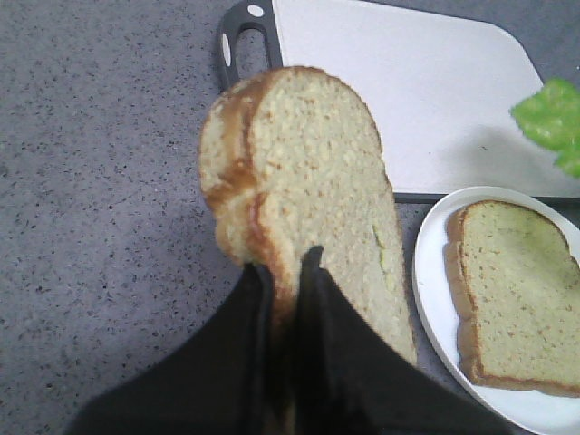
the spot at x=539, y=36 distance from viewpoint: 56.7 centimetres
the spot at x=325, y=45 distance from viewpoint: 42.6 centimetres
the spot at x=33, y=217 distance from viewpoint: 27.0 centimetres
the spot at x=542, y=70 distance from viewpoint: 52.7 centimetres
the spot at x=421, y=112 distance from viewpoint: 41.7 centimetres
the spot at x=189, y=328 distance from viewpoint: 26.3 centimetres
